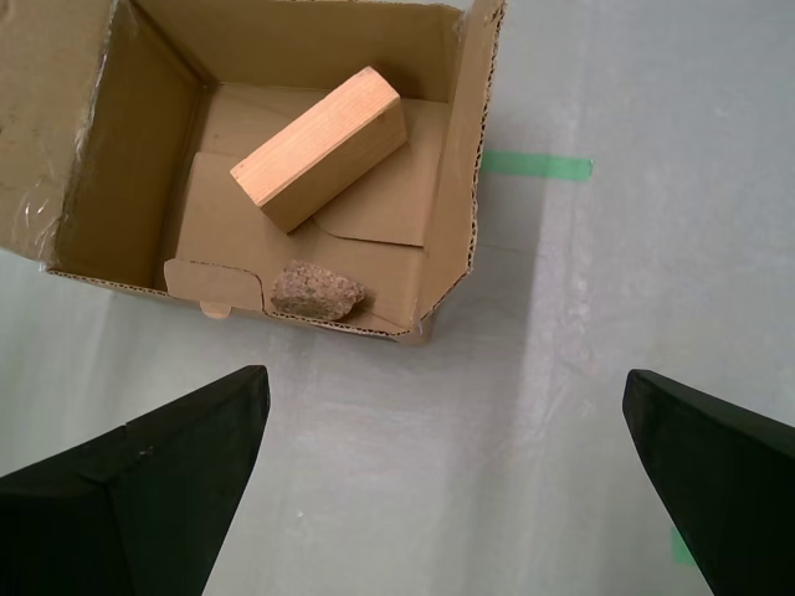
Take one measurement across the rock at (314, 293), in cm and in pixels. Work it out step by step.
Real size ≈ 5.9 cm
Edge pixels: (276, 281), (352, 306)
Apparent size = √((352 − 276)² + (306 − 281)²) = 80 px
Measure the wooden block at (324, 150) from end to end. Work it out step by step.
Real size ≈ 12.4 cm
Edge pixels: (256, 204), (397, 94)
Apparent size = √((397 − 256)² + (204 − 94)²) = 179 px
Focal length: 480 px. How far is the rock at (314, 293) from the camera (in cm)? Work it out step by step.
Depth = focal length × real size ÷ apparent size = 480 × 5.9 ÷ 80 = 35.4 cm
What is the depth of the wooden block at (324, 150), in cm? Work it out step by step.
Depth = focal length × real size ÷ apparent size = 480 × 12.4 ÷ 179 = 33.3 cm
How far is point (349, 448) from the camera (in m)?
0.359
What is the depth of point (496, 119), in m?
0.393
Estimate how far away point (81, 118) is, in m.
0.308
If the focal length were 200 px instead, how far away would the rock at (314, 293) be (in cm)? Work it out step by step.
Depth = focal length × real size ÷ apparent size = 200 × 5.9 ÷ 80 = 14.8 cm
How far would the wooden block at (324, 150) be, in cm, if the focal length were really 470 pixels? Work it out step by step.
Depth = focal length × real size ÷ apparent size = 470 × 12.4 ÷ 179 = 32.6 cm
